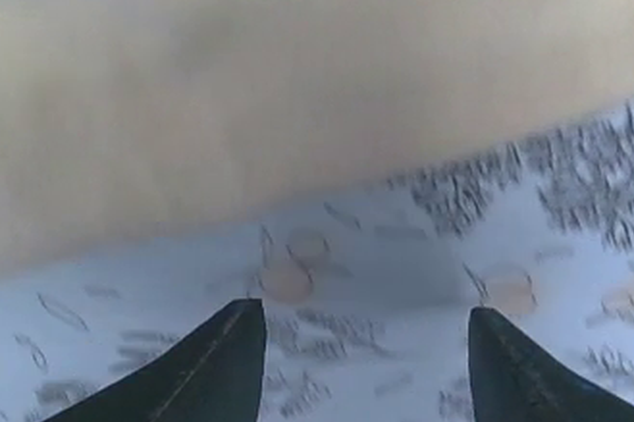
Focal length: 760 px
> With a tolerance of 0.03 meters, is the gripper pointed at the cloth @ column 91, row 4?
No.
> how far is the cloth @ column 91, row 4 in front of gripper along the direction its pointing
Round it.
3 centimeters.
